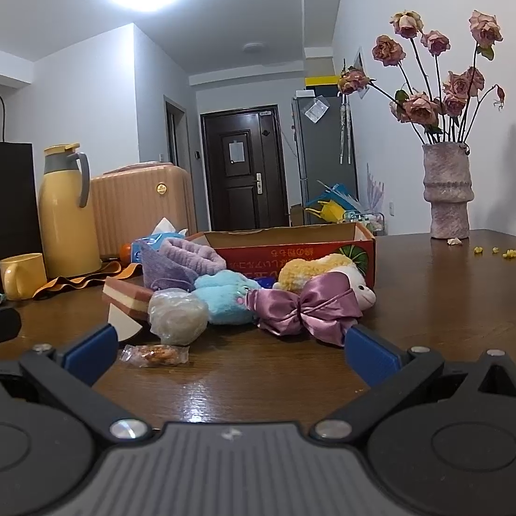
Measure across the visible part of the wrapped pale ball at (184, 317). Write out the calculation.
True size ≈ 6.1 cm
Opposite edges: (147, 317), (207, 317)
Apparent size = 207 - 147 = 60 px
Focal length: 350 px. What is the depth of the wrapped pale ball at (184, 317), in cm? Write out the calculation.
Depth = focal length × true size / apparent size = 350 × 6.1 / 60 = 35.6 cm
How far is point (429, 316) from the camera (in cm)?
34.2
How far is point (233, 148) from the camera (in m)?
5.101
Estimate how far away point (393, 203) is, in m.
2.025
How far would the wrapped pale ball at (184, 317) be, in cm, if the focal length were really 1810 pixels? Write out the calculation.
Depth = focal length × true size / apparent size = 1810 × 6.1 / 60 = 184.0 cm
